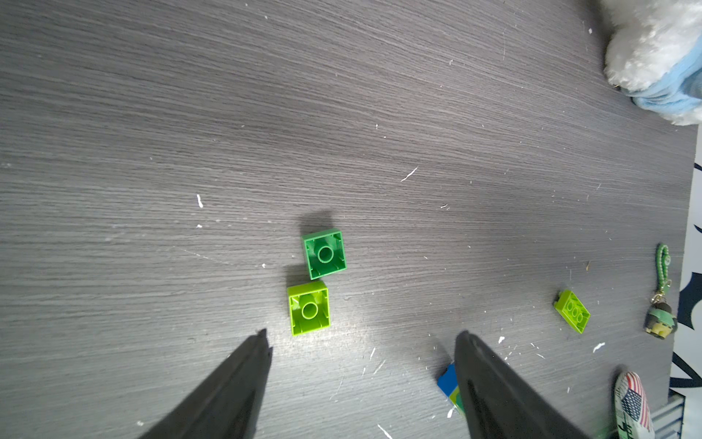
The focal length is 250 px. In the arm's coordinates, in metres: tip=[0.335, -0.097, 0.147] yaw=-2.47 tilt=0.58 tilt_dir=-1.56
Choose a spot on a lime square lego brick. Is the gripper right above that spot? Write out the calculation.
Lime square lego brick: at (308, 297)
Where the gripper would land: (301, 269)
Error right in the image ≈ 0.003 m
Error up in the image ≈ -0.019 m
Image right, in the arm's axes = (cos(yaw), sin(yaw)) = (cos(-2.47), sin(-2.47)) = (-0.783, -0.622)
Image up, in the arm's axes = (-sin(yaw), cos(yaw)) = (0.622, -0.783)
Move = error right × image right + error up × image up = 0.003 × (-0.783, -0.622) + (-0.019) × (0.622, -0.783) = (-0.014, 0.013) m
New position = tip + move = (0.335, -0.097) + (-0.014, 0.013) = (0.321, -0.084) m
Distance to move = √((-0.014)² + 0.013²) = 0.019 m
Lined up (within 0.02 m)? 0.019 < 0.02, so yes
